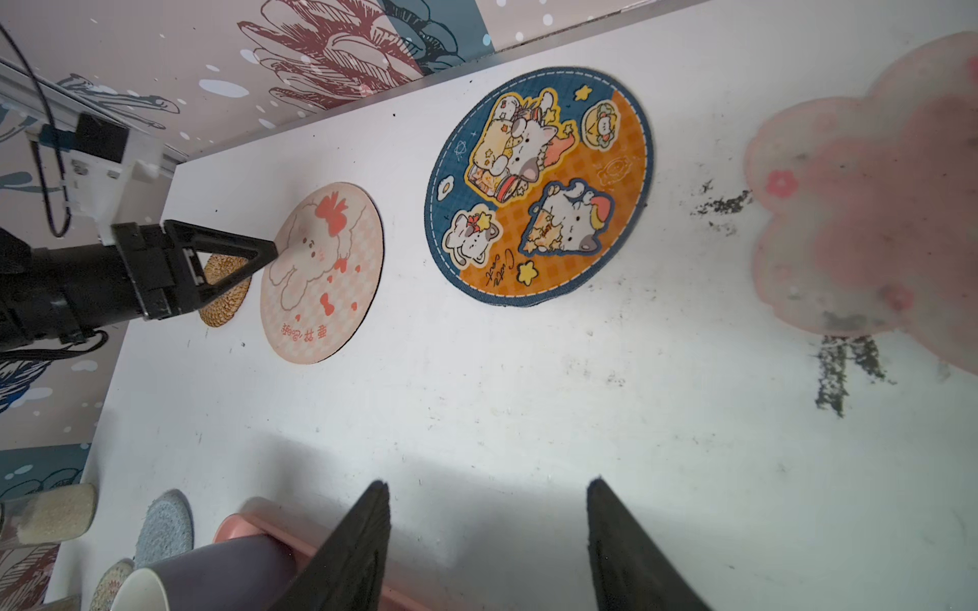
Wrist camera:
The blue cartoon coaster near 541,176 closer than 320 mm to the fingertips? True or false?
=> True
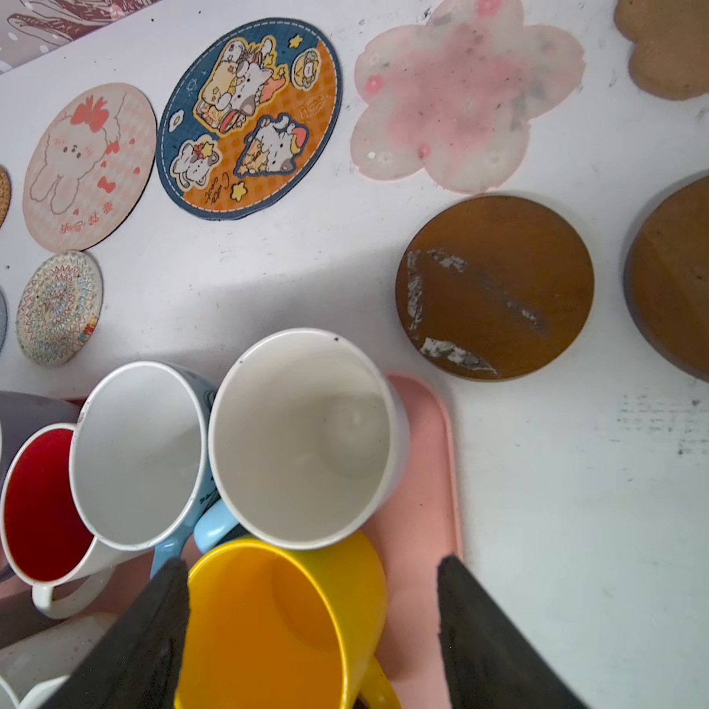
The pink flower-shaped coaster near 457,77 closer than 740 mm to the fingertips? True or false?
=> True
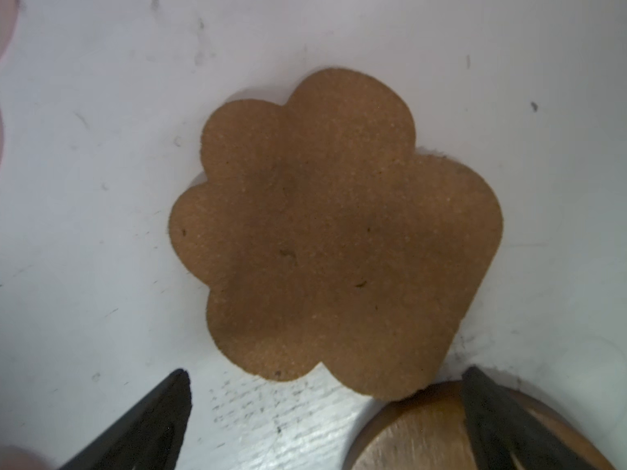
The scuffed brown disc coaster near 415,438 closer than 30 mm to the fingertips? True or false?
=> False
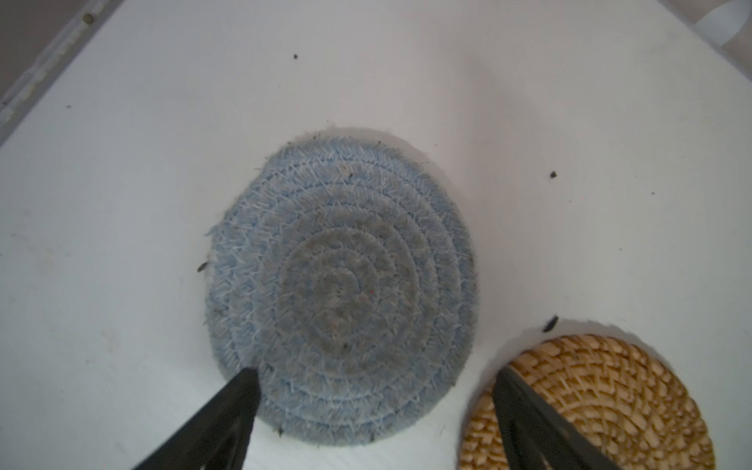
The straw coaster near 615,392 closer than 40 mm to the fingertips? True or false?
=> False
